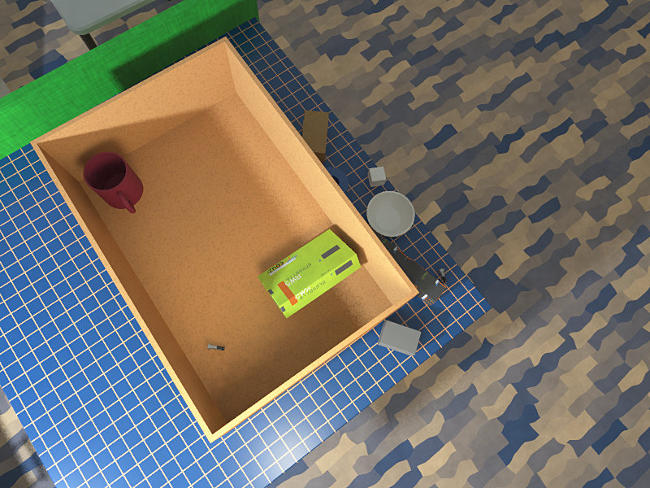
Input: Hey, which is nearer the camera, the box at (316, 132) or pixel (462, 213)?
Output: the box at (316, 132)
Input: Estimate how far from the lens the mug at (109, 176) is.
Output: 39.5 inches
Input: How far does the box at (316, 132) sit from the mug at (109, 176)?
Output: 17.3 inches
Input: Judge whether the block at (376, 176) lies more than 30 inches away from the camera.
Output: yes
